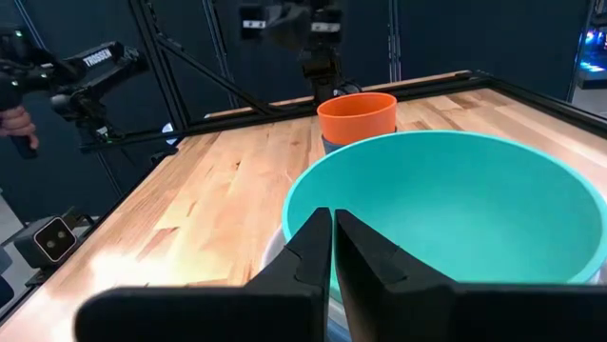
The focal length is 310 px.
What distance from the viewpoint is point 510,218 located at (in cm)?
17.9

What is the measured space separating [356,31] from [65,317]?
1499mm

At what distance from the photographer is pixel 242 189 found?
0.481m

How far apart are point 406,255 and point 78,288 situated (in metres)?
0.404

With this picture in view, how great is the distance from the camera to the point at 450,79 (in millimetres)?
736

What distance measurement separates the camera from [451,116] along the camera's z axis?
1.905ft

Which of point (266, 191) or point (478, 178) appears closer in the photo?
point (478, 178)

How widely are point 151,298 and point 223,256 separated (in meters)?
0.332

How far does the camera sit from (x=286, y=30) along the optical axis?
483mm

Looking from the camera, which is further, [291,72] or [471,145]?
[291,72]

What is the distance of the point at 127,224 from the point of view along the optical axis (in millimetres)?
448

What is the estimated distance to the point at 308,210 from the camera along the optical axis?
184 mm

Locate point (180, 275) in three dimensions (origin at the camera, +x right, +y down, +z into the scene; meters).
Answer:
(-0.133, 0.113, 0.332)

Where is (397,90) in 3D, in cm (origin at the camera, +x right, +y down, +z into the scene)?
(22.6, -19.2, 74.1)

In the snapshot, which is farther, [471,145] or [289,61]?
[289,61]

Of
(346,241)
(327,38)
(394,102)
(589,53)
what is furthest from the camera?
(589,53)

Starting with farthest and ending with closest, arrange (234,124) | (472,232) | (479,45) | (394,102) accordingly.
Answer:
(479,45), (234,124), (394,102), (472,232)

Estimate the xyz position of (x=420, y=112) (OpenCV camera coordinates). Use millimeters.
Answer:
(241, -119, 630)

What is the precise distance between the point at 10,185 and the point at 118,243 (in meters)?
1.972

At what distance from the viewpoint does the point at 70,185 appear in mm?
1715

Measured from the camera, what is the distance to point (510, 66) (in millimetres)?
1433

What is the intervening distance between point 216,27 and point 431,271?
168.7 centimetres

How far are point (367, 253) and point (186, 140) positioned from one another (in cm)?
74.6
